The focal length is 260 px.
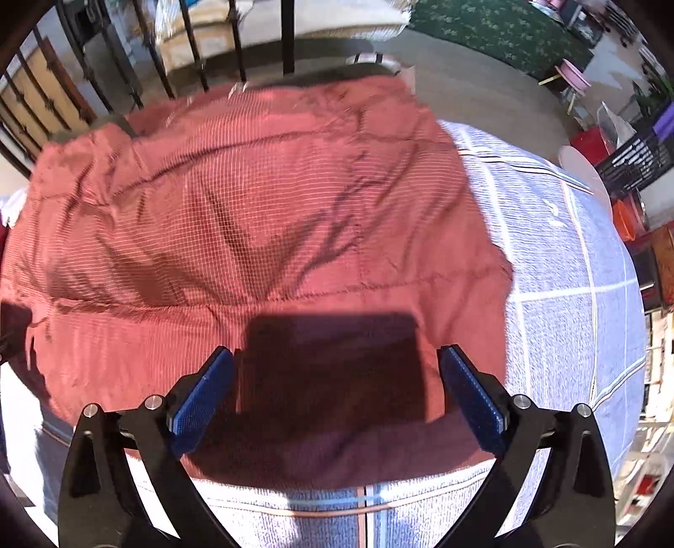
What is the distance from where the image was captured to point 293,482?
0.154 m

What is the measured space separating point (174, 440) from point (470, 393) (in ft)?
0.347

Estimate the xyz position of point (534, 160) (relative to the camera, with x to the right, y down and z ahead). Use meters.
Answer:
(0.311, -0.181, 0.291)

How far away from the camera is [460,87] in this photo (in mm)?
992

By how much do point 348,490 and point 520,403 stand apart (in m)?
0.171

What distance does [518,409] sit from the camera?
0.197 feet

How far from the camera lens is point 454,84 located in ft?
3.236

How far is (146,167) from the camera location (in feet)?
0.608

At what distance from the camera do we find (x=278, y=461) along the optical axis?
0.158 meters

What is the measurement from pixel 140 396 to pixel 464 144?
450 millimetres

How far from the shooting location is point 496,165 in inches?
10.75

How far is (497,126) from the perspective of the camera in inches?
36.94

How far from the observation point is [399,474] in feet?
0.536

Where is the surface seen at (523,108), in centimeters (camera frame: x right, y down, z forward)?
(120.5, -107.6, 108.0)

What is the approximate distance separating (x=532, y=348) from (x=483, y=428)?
0.740ft

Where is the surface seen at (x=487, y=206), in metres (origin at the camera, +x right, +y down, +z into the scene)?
(0.172, -0.079, 0.254)
